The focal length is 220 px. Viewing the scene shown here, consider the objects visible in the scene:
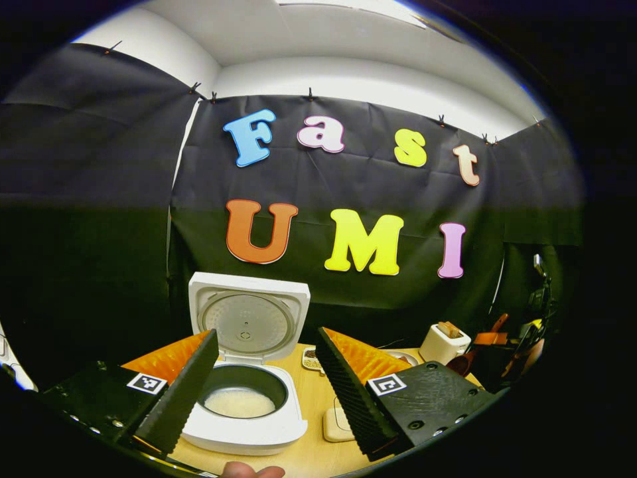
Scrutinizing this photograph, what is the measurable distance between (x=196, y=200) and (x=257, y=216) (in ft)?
0.984

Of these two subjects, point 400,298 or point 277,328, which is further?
point 400,298

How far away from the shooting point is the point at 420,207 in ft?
2.911

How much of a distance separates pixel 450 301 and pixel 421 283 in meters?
0.246

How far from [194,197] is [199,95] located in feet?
2.221

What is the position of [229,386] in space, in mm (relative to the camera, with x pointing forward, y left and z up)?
(340, 181, -388)

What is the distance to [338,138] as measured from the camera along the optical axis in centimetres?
87.0

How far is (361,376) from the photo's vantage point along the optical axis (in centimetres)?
8.3

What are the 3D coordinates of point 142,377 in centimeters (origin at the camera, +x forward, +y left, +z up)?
(4.7, 7.0, -6.9)

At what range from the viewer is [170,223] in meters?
0.787

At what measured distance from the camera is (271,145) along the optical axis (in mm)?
851

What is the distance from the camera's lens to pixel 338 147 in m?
0.872

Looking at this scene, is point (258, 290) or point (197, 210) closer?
point (258, 290)

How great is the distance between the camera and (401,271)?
35.06 inches

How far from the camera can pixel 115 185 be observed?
1.581 ft

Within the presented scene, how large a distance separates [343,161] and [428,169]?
0.434 meters

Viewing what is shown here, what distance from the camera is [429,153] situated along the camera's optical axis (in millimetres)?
881

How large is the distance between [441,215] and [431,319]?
0.567m

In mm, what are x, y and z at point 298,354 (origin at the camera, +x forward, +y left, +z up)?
(653, 50, -470)

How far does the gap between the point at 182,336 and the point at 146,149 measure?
104.3cm

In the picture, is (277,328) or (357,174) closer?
(277,328)
